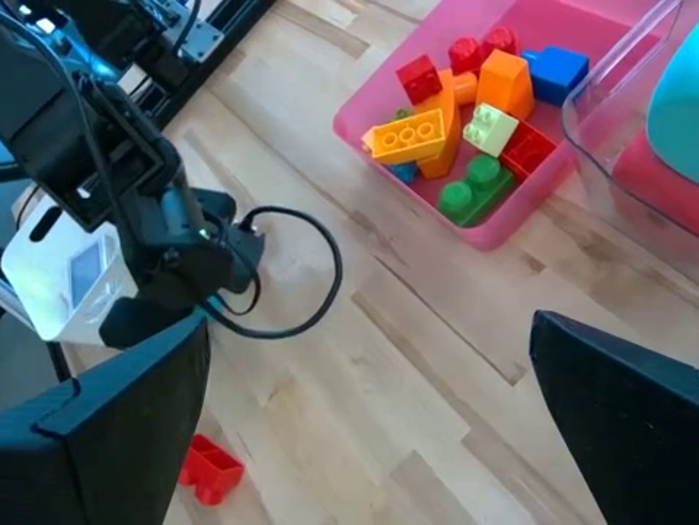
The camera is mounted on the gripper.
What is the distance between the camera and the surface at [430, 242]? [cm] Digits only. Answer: 42.9
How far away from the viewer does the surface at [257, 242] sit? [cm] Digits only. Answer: 42.7
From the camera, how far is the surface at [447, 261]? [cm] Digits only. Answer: 41.5
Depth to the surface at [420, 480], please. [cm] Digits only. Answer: 36.4
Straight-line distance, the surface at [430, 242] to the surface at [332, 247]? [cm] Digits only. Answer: 9.8
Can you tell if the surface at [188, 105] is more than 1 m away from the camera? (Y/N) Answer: N
